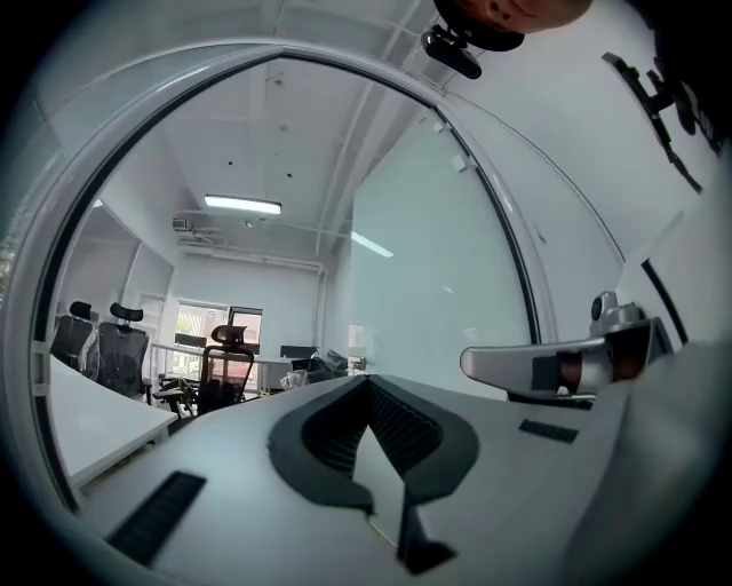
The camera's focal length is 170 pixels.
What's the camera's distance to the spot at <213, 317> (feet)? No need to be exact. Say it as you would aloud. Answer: Ten feet.
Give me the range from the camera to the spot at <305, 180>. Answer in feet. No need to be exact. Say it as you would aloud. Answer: Eight feet.
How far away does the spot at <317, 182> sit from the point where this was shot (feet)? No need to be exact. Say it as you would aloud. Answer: Eight feet.
